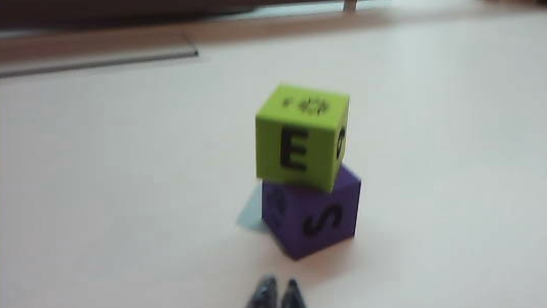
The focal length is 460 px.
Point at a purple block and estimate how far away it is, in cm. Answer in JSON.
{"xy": [311, 214], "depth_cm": 29.9}
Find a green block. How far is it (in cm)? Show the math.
Pixel: (301, 138)
Edge pixels: (292, 184), (307, 88)
Size in the image = √((307 - 292)² + (184 - 88)²) = 97 px
Physical size ≈ 6.5 cm
Depth = focal length × physical size / size in the image = 460 × 6.5 / 97 = 30.8 cm
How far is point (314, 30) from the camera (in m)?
0.749
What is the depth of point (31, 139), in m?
0.421
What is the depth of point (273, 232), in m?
0.334
